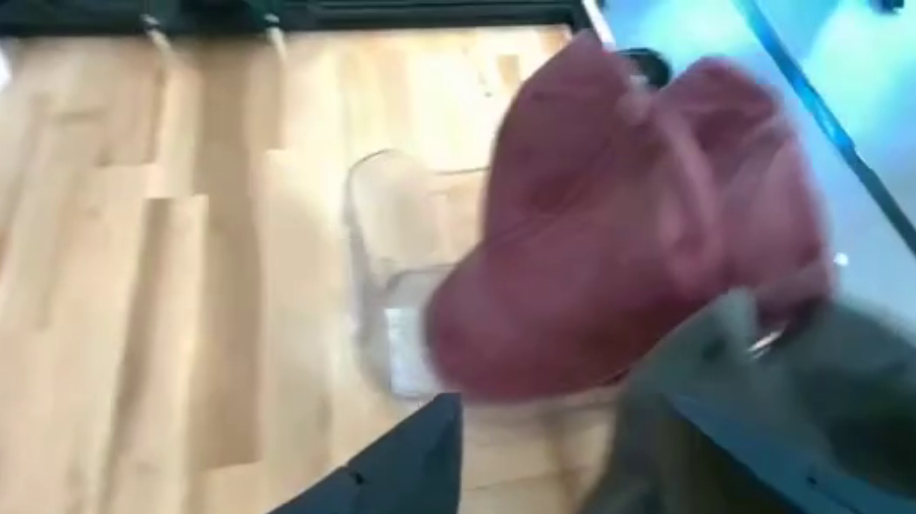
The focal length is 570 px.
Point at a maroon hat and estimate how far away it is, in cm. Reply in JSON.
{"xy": [653, 207], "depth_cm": 28.5}
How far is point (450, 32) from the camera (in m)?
0.60
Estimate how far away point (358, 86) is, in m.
0.54
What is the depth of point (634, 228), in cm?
28.9
